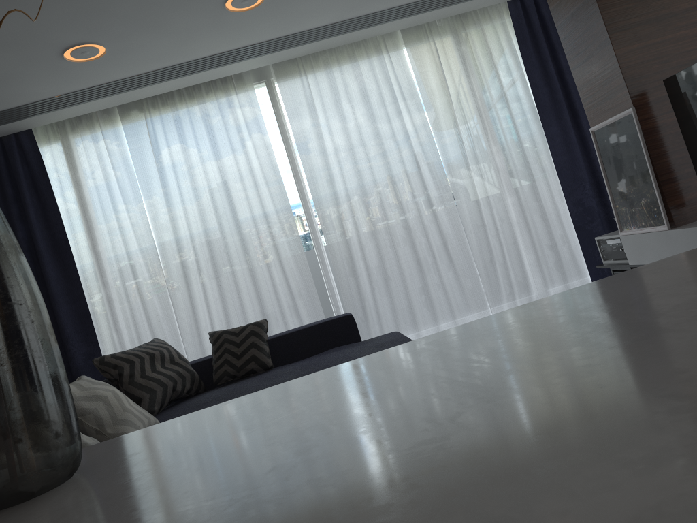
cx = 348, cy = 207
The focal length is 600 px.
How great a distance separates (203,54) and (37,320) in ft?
10.7

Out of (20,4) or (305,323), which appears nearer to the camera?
(20,4)

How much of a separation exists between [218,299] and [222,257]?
1.10 feet

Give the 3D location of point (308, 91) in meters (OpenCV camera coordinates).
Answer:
(-0.33, -0.95, 4.90)

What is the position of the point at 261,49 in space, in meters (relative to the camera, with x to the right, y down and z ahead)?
(-0.65, -1.18, 4.49)

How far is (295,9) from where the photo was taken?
4.01 metres

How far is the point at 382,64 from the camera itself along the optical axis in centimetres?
497

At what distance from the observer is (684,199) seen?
331 centimetres

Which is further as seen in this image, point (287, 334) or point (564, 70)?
point (564, 70)

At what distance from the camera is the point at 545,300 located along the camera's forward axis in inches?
26.2

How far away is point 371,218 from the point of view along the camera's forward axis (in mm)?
4823

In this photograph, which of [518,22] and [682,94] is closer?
[682,94]

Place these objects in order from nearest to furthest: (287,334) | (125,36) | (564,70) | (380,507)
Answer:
(380,507) → (125,36) → (287,334) → (564,70)

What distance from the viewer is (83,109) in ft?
15.1

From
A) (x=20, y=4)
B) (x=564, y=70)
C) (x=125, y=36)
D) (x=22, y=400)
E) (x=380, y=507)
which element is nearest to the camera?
(x=380, y=507)

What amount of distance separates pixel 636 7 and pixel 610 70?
1.22 ft

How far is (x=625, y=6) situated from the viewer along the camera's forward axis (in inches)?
134

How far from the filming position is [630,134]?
11.2 ft

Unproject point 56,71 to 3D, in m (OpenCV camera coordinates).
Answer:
(-1.86, -0.87, 3.84)

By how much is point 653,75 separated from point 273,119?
2878mm

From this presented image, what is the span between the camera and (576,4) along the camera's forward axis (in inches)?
141

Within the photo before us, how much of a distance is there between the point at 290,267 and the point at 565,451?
4.64 m

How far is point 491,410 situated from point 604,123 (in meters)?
3.66
